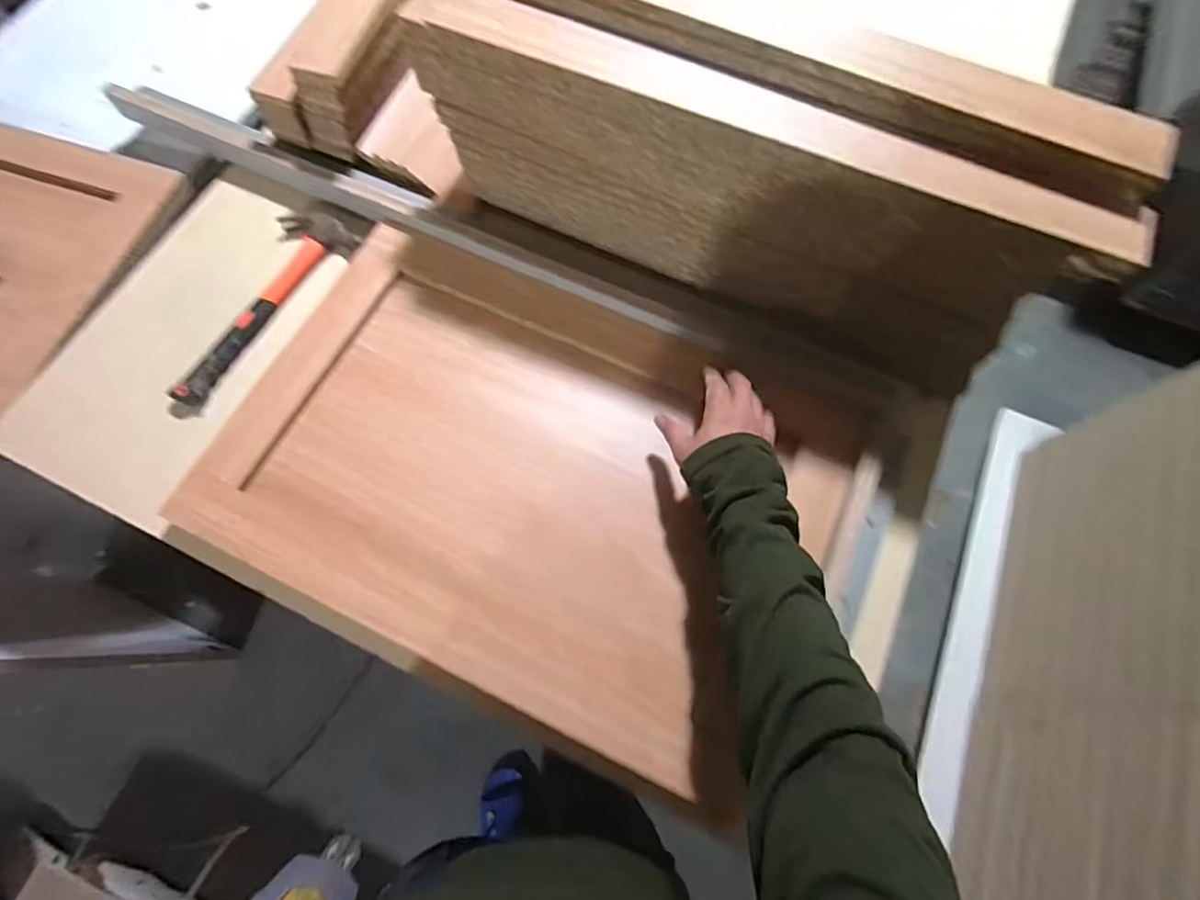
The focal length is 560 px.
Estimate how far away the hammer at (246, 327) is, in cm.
63.6
